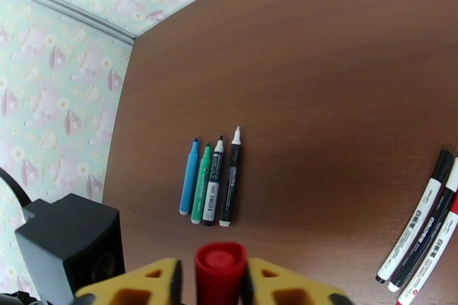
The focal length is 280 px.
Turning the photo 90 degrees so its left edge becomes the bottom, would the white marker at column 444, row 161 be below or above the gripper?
above
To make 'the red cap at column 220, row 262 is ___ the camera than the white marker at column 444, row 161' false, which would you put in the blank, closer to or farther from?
farther from
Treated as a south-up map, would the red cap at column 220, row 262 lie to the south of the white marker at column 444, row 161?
no
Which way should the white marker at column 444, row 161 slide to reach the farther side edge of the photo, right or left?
left
